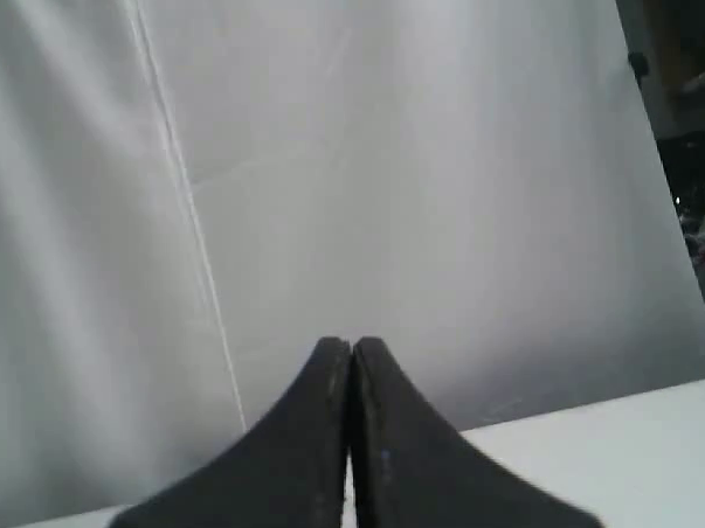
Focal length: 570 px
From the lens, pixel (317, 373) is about 9.8 centimetres away.
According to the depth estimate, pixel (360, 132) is 78.5 centimetres from the camera.
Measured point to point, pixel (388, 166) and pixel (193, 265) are 32.2 centimetres apart.
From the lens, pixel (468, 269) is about 79.5 centimetres away.
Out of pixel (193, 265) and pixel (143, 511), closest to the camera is pixel (143, 511).
